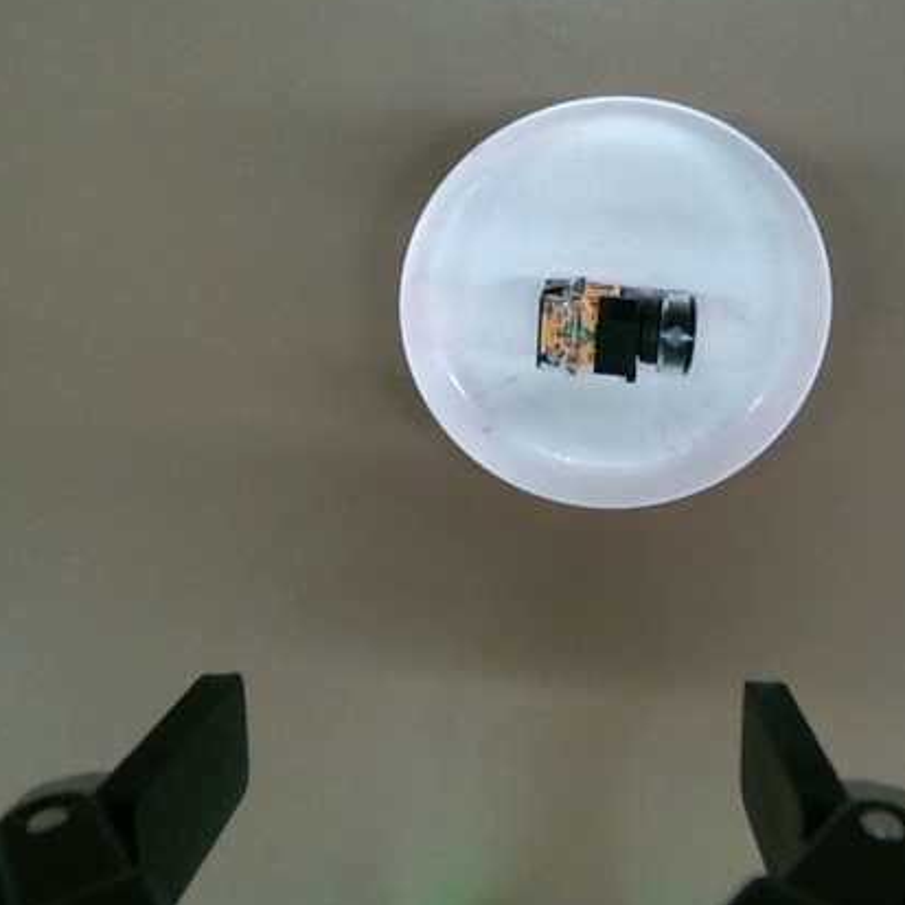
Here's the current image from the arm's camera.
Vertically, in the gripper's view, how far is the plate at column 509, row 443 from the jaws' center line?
Up: 0.8 centimeters

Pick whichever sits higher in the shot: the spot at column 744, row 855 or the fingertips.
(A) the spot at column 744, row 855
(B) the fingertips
B

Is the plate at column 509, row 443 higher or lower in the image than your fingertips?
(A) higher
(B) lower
A

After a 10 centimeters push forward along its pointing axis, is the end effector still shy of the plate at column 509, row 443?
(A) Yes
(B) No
A

